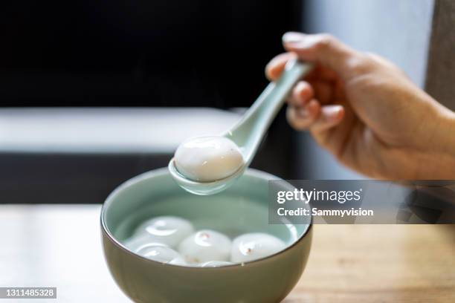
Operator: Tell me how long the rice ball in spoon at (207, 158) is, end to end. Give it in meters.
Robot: 0.038 m.
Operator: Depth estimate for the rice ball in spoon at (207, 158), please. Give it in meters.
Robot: 0.455 m.
